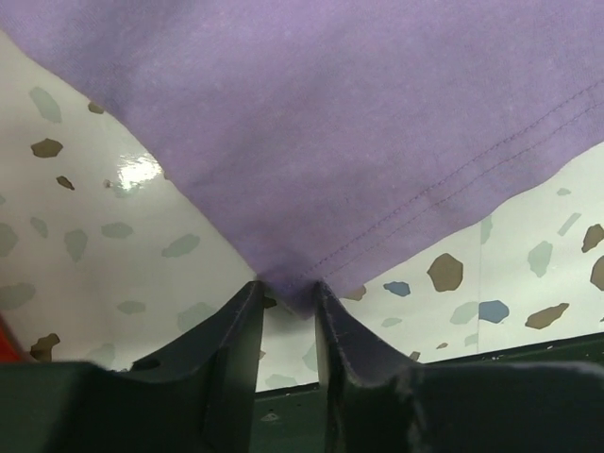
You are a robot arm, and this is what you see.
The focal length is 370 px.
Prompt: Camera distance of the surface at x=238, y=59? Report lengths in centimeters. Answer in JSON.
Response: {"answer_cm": 11.2}

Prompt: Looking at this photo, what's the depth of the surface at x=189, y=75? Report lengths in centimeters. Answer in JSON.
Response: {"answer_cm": 11.4}

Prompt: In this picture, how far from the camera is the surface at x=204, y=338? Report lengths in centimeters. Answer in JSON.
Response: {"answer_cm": 8.8}

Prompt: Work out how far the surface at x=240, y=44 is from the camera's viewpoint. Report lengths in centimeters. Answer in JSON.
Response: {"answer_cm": 11.0}

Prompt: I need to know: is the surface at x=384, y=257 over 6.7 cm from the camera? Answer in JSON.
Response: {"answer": true}

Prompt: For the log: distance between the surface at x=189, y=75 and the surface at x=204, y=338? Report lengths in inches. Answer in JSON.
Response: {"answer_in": 3.1}

